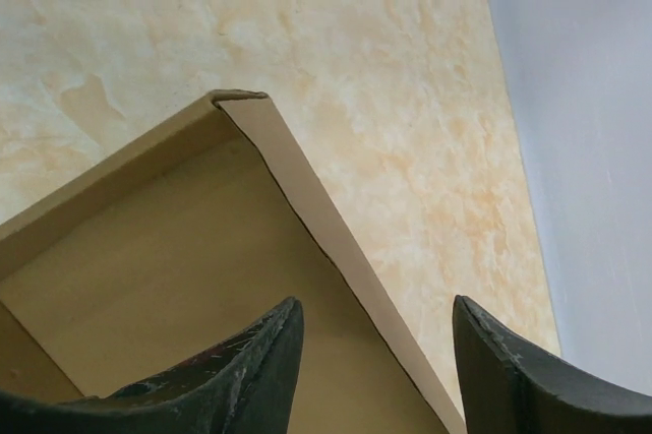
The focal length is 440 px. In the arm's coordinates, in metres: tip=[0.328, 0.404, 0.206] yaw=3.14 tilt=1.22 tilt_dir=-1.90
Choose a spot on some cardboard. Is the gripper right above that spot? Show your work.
Cardboard: at (193, 233)
Where the gripper would land: (195, 326)
Gap right in the picture ≈ -0.033 m
Gap up in the picture ≈ 0.040 m
Picture right, in the arm's axes = (cos(yaw), sin(yaw)) = (cos(3.14), sin(3.14)) = (-1.000, 0.002)
Picture up, in the arm's axes = (-sin(yaw), cos(yaw)) = (-0.002, -1.000)
Move = gap right × picture right + gap up × picture up = -0.033 × (-1.000, 0.002) + 0.040 × (-0.002, -1.000) = (0.033, -0.040) m
Target = tip + move = (0.328, 0.404) + (0.033, -0.040) = (0.361, 0.364) m
Length of the move = √(0.033² + (-0.040)²) = 0.052 m
Lined up (within 0.02 m)? 0.052 ≥ 0.02, so no
